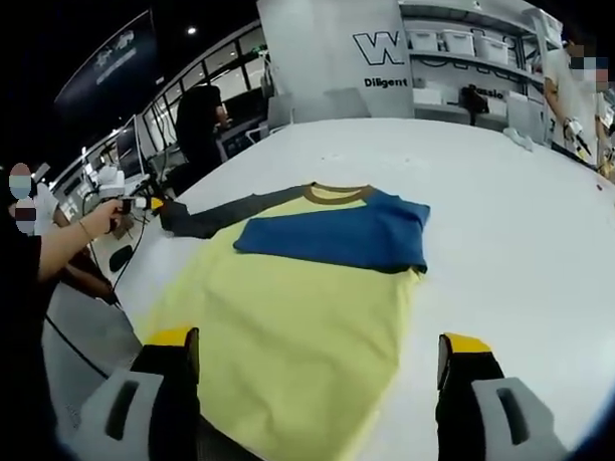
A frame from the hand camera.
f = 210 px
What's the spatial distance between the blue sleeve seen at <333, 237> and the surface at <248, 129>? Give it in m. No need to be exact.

2.40 m.

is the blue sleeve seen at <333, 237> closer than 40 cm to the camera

Yes.

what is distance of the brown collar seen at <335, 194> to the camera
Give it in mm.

396 mm.

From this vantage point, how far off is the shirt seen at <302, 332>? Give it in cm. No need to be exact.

20 cm.

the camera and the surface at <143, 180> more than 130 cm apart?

No.

